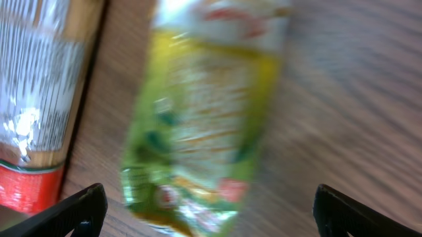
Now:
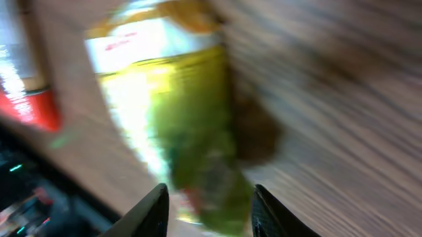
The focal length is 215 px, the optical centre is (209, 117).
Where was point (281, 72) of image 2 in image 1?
[404, 166]
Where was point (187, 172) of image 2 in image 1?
moved
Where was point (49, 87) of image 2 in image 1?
[64, 162]
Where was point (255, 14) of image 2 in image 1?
[387, 115]
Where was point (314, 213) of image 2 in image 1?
out of view
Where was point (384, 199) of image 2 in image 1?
out of view
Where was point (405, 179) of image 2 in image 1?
out of view
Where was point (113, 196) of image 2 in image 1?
out of view
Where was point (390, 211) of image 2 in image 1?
out of view
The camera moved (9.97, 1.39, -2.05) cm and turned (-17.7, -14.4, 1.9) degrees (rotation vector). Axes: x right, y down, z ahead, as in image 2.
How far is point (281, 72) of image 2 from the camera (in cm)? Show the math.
In image 1: (404, 166)
Lens distortion: small
Corrected for the turn = (404, 166) rotated by (17.7, 14.4, -1.9) degrees = (529, 94)
Disparity in x = 529 - 281 = 248 px
Pixels from centre = 529 - 209 = 320 px
Depth = (focal length * move right - pixels from centre * move ahead) / disparity = (215 * 9.97 - 320 * (-2.05)) / 248 = (2143.55 - (-656)) / 248 = 2799.55 / 248 = 11.3 cm
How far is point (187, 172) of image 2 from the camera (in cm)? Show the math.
In image 1: it moved, so can't triangulate
Estimated depth ~ 9.8 cm
